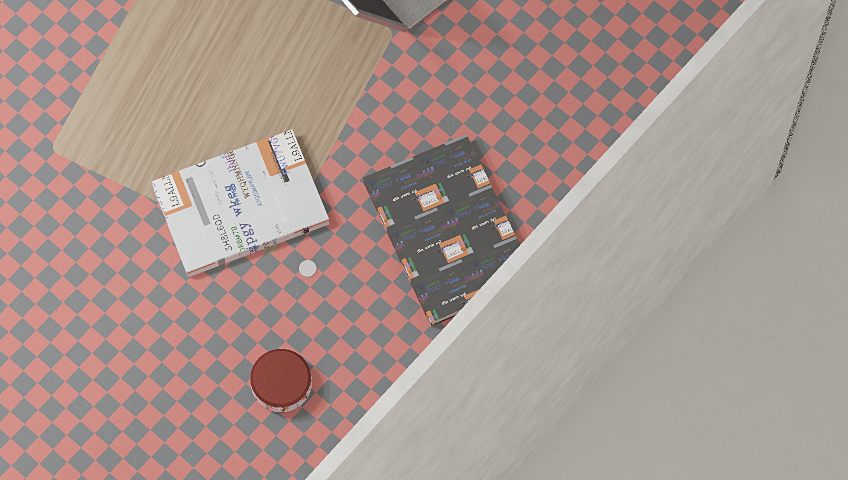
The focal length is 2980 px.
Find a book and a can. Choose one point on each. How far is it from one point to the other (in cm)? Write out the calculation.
Book: pixel (443, 224), depth ≈ 424.8 cm
Can: pixel (281, 380), depth ≈ 416.0 cm
Offset in the image plane ≈ 31.4 cm
Depth offset = 424.8 - 416.0 = 8.8 cm
Straight-line distance = sqrt(offset in the image plane^2 + depth offset^2) = sqrt(31.4^2 + 8.8^2) = 32.6 cm
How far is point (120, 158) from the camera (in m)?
4.30
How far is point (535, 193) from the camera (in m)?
4.29
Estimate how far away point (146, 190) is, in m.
4.29
